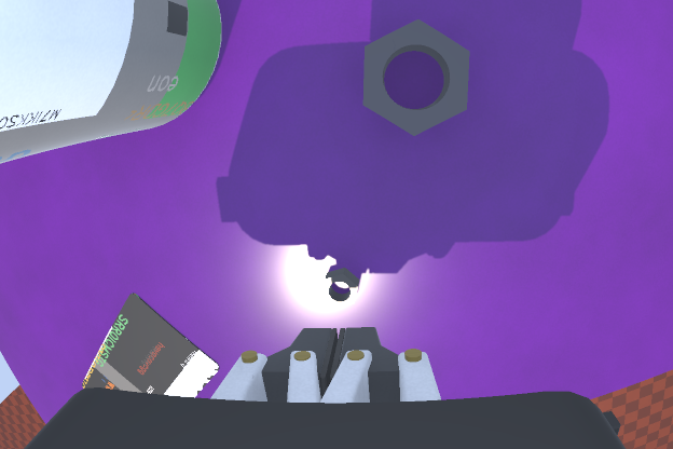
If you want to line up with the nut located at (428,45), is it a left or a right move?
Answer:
right
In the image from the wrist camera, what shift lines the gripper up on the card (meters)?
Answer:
left by 0.100, then down by 0.034
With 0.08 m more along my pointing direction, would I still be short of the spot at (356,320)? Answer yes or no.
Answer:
no
